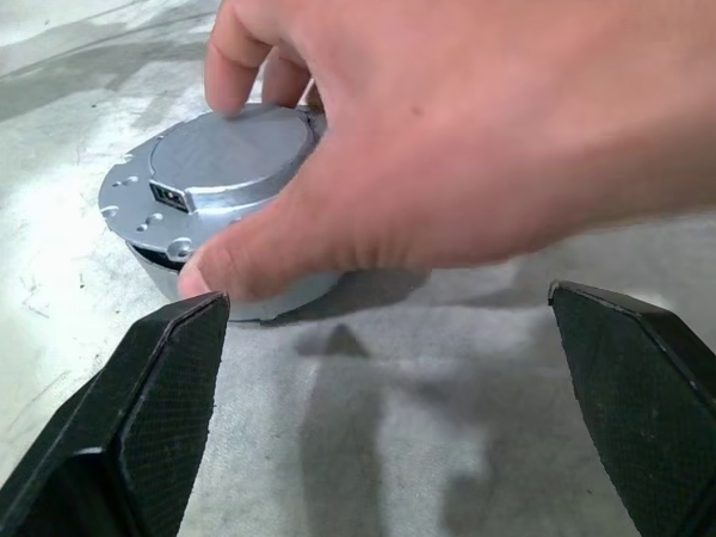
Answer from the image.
**Please tell me the depth of pixel <168, 463> as seen from the camera. Give it in cm.**
7cm

**Please tell me the depth of pixel <591, 347> as seen from the camera. Give it in cm.**
9cm

**Please tell me the depth of pixel <275, 437> as seen from the camera. Give it in cm.**
13cm

**Please tell me the depth of pixel <87, 61> as seen from the camera. Give it in cm.**
32cm

**Please tell me the depth of pixel <587, 329> as seen from the camera. Give it in cm.**
9cm

**Please tell me the depth of pixel <476, 251> as seen from the camera. Give it in cm.**
8cm

**Give me the direct distance from pixel <124, 39> to pixel <87, 61>. Give it in cm.**
3cm

**Along the viewing direction, how far away is pixel <124, 39>? Give it in cm.**
33cm

